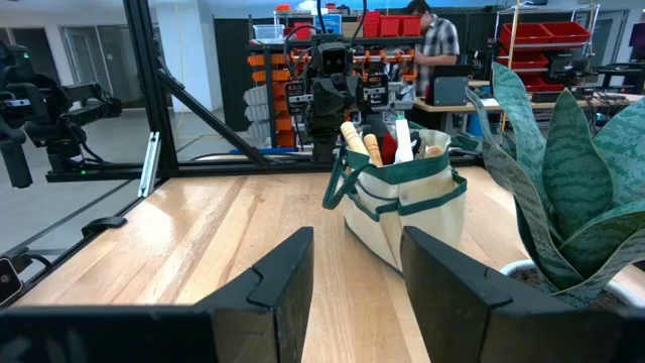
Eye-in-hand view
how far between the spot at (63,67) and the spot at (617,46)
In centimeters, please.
around 736.1 cm
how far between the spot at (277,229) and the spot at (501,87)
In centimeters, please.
around 35.9 cm
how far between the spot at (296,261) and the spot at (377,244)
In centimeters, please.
around 32.0 cm
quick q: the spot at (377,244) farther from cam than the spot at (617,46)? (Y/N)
N
